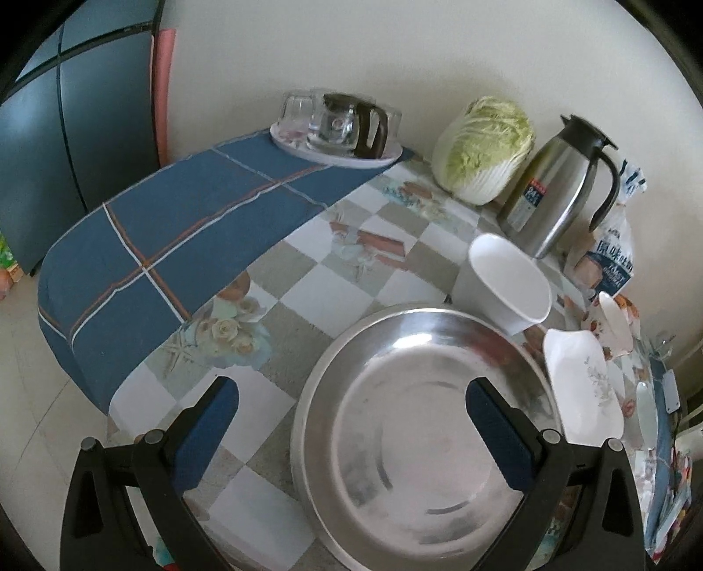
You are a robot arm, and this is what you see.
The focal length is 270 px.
Input: What is the distance between the camera and point (434,107)?
A. 97.8 cm
B. 45.9 cm
C. 21.6 cm
Output: B. 45.9 cm
Input: How far away from the viewer does point (470,225) sit?
A. 84.4 cm
B. 40.0 cm
C. 122.7 cm
D. 58.1 cm
Output: B. 40.0 cm
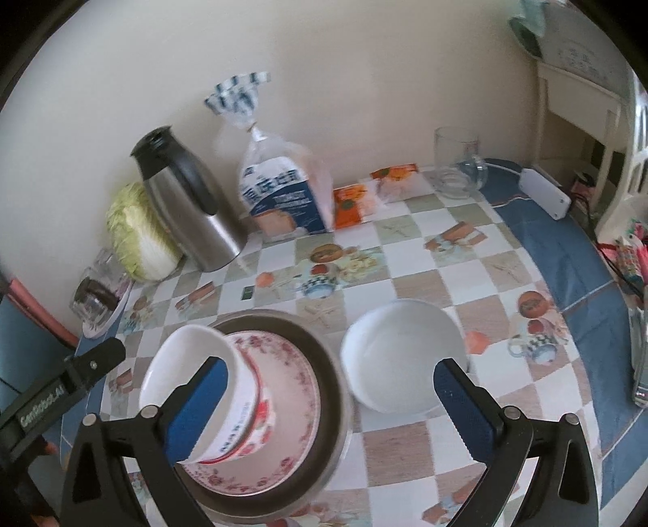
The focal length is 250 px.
Input: What is the distance between the camera and point (264,224)?
A. 61.0 cm
B. 95.2 cm
C. 148.5 cm
D. 39.1 cm
Output: D. 39.1 cm
Input: How far away from the viewer does point (279,488) sit?
A. 15.3 cm
B. 26.5 cm
C. 79.4 cm
D. 45.9 cm
Output: A. 15.3 cm
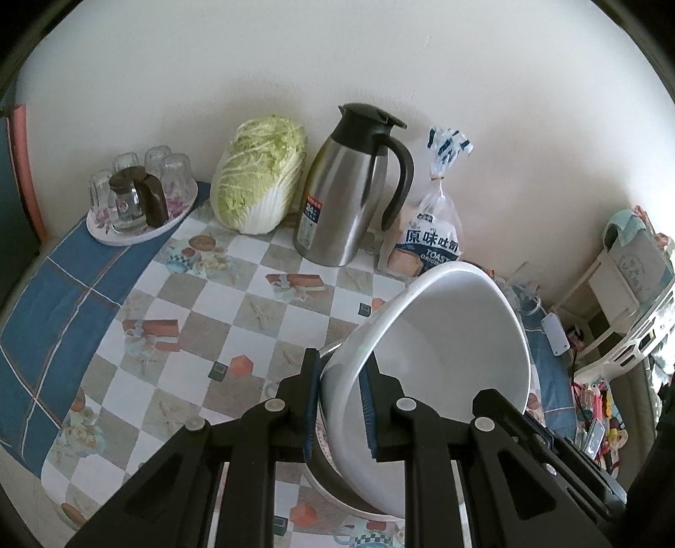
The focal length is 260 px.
Input: What is the distance between the camera and point (272,323)?
A. 36.0 cm
B. 22.6 cm
Output: A. 36.0 cm
Input: How far away from the viewer does point (543,399) sit?
A. 57.5 cm
B. 39.4 cm
Output: B. 39.4 cm
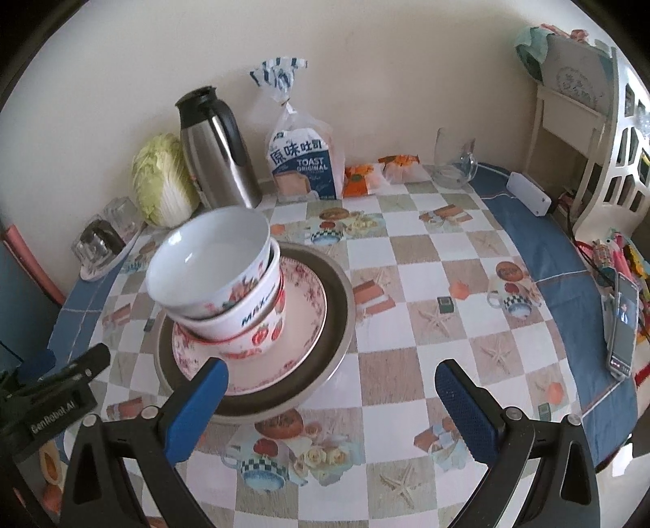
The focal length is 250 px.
Input: What is the distance between the camera and point (367,78)?
A. 38.5 cm
B. 24.7 cm
C. 15.8 cm
D. 10.1 cm
Output: A. 38.5 cm
Input: How far away from the viewer does point (317,122) sit?
A. 37.0 cm
B. 21.6 cm
Output: A. 37.0 cm
